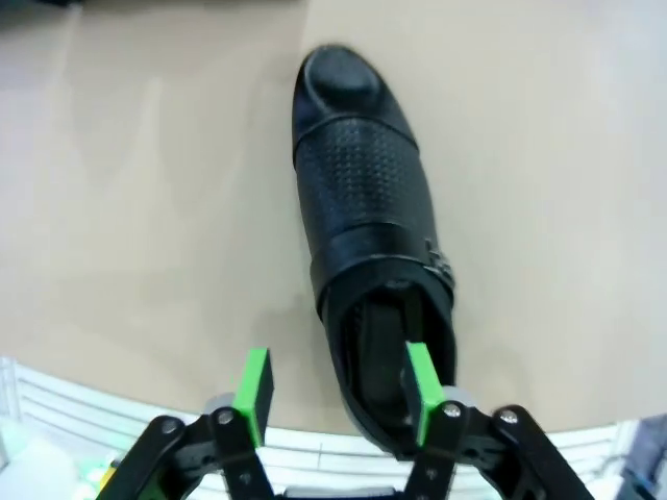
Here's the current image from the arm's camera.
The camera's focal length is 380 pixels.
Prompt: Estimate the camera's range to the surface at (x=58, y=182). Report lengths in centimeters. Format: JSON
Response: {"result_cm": 25.8}

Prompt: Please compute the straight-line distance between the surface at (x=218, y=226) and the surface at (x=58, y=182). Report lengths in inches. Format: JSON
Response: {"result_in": 6.1}

